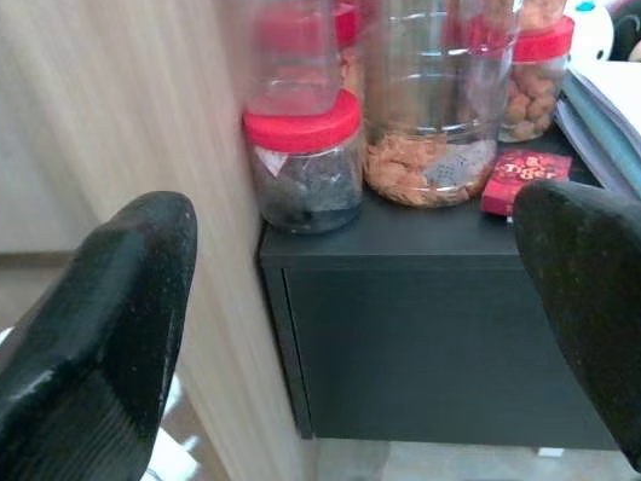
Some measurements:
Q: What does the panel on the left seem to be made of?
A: It looks like light wood or a wood-grain laminate.
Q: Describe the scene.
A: Clear jars, some with red lids, stand on top of a dark cabinet beside a pale wood-grain panel. A small red packet and some papers lie to their right. Two black gripper fingers reach in from the sides of the view.
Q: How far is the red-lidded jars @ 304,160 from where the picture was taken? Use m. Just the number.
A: 0.369
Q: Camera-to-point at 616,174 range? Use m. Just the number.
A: 0.417
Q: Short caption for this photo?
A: Snack jars on a dark cabinet
